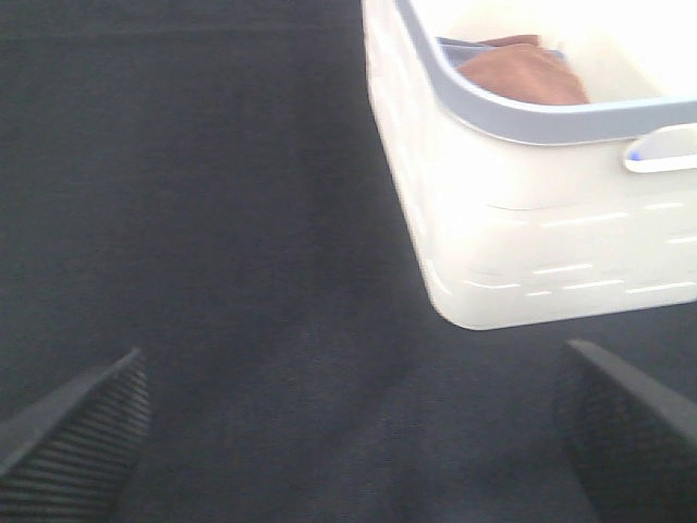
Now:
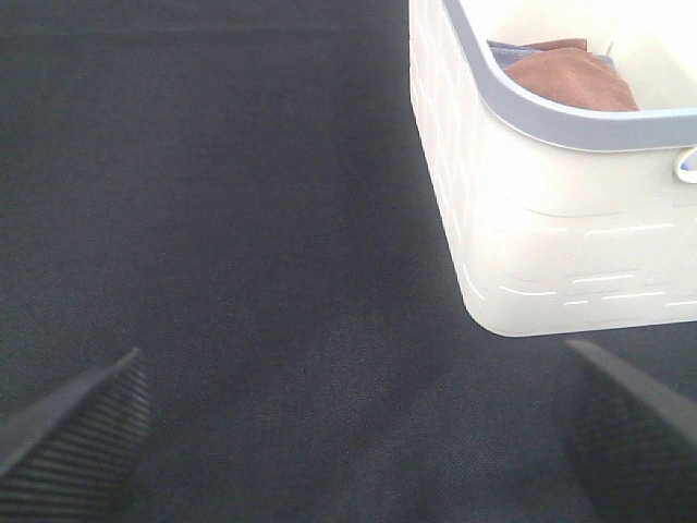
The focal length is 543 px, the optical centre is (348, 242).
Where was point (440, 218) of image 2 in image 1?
[404, 215]
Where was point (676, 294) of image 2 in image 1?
[633, 280]
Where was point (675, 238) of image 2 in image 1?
[629, 226]
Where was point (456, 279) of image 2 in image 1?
[423, 275]
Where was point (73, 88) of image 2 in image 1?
[23, 95]
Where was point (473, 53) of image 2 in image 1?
[425, 52]
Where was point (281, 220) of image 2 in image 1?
[245, 223]
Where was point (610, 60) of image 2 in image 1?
[561, 55]
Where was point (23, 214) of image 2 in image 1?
out of view
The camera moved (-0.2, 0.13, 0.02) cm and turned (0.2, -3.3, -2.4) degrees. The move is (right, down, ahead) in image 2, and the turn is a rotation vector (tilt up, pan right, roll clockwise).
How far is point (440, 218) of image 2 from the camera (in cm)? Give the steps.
Match in image 1: (404, 215)
Lens distortion: small
With the camera's turn undone = (404, 215) rotated by (-0.2, 3.3, 2.4) degrees = (437, 220)
Shift in x = 437 - 440 = -3 px, too small to triangulate
Depth by eye ≈ 47.8 cm
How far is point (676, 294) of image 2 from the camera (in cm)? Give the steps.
Match in image 1: (633, 280)
Lens distortion: small
With the camera's turn undone = (633, 280) rotated by (-0.2, 3.3, 2.4) degrees = (672, 296)
Shift in x = 672 - 676 = -4 px, too small to triangulate
Depth by eye ≈ 36.1 cm
